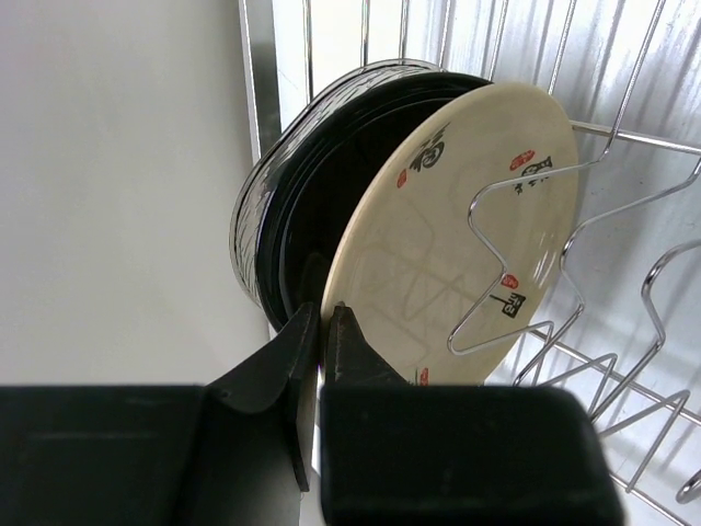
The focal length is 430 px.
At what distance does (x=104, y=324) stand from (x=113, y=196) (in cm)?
13.2

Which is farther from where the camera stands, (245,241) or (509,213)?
(509,213)

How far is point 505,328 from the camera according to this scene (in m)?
0.227

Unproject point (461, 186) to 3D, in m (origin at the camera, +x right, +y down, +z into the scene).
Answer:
(0.046, -0.031, 0.166)

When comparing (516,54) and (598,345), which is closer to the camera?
(516,54)

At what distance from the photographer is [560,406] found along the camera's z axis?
0.109ft

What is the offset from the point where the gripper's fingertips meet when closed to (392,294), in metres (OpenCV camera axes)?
(0.025, -0.006, 0.020)

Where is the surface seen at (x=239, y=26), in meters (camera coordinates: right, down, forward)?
(-0.095, -0.223, 0.395)

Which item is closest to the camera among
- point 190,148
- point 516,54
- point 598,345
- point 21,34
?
point 516,54

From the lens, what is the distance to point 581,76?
7.55 inches

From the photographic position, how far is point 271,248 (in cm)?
16.0

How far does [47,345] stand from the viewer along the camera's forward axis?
396 mm

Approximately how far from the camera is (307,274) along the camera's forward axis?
16.6 centimetres

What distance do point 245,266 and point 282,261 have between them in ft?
0.063

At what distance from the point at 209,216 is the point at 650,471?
16.36 inches

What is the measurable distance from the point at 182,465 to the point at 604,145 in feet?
0.719

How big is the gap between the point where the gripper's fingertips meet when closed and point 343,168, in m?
0.054

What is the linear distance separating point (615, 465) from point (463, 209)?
0.193 m

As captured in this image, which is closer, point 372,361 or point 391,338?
point 372,361

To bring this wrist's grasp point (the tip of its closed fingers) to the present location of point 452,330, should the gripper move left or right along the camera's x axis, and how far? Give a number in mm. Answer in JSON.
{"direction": "right", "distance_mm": 59}

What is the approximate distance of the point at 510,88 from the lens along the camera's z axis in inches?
5.66

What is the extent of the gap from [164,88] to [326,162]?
0.293 meters

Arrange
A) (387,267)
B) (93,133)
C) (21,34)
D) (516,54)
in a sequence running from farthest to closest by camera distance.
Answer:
(93,133) > (21,34) > (516,54) > (387,267)

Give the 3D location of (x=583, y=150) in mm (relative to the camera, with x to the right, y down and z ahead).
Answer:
(114, -55, 202)

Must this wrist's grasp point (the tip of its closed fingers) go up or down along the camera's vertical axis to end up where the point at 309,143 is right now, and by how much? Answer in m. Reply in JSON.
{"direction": "up", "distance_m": 0.060}

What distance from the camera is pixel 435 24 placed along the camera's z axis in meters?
0.236

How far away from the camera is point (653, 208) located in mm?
188
